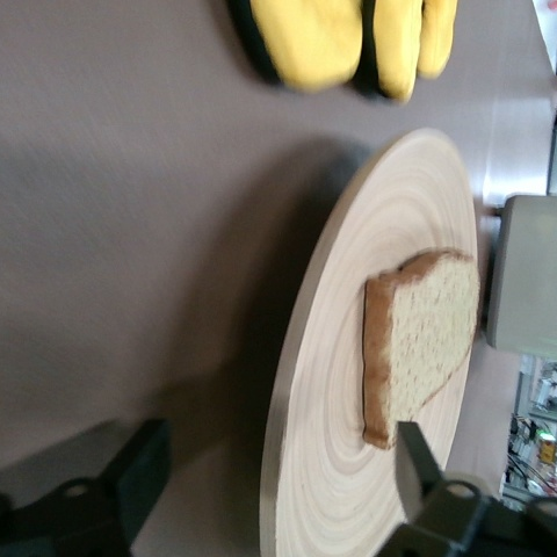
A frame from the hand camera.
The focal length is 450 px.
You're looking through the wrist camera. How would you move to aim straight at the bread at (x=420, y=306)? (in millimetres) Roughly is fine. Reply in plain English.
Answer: 82 mm to the right and 36 mm up, then it's aligned.
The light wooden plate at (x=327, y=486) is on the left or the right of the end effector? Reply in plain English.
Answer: Pretty sure it's right.
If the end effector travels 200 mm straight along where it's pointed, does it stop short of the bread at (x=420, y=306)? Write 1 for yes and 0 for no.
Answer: 0
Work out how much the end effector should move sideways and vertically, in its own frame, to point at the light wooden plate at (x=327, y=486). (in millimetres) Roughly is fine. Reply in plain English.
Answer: To center the light wooden plate at (x=327, y=486) on the tool axis, the gripper moves 20 mm to the right and 62 mm down.
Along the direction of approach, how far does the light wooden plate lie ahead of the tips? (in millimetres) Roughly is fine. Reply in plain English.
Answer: About 87 mm, forward only.
